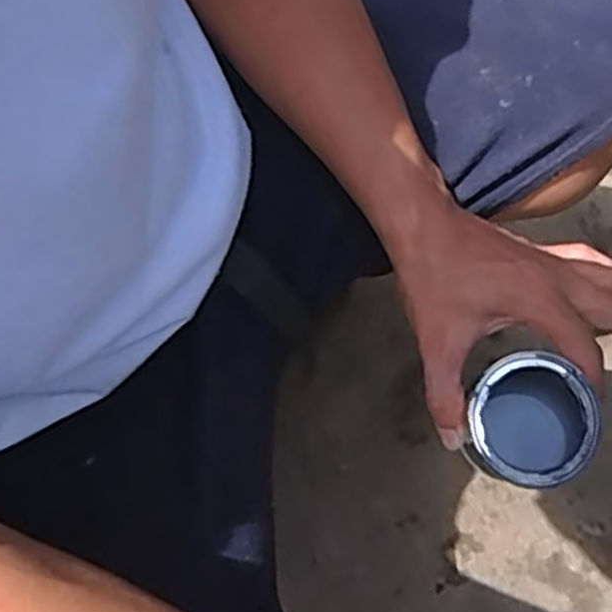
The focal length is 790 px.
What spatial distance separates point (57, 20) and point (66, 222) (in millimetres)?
76

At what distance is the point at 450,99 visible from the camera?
0.489 meters

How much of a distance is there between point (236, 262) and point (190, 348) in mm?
57

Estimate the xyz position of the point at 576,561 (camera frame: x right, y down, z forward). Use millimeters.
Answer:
(254, 235, 738)

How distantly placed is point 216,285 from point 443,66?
197 millimetres

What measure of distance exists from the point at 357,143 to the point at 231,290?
0.371 ft

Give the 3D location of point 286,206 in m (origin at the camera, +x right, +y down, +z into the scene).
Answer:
(-0.011, -0.064, 0.498)

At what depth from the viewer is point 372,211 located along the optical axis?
0.471m

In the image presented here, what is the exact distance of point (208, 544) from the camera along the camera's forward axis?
43.7 centimetres

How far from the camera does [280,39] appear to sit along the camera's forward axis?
43.5 cm

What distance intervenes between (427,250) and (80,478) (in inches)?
8.97

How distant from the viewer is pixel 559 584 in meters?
0.731

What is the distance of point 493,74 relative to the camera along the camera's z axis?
483mm

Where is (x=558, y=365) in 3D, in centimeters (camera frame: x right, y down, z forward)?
(14.4, 3.3, 44.1)

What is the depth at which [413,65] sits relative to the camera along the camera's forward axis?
49.1 cm

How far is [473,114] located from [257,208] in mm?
150

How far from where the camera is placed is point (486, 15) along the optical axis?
0.488m

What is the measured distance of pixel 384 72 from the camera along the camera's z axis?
0.449 meters
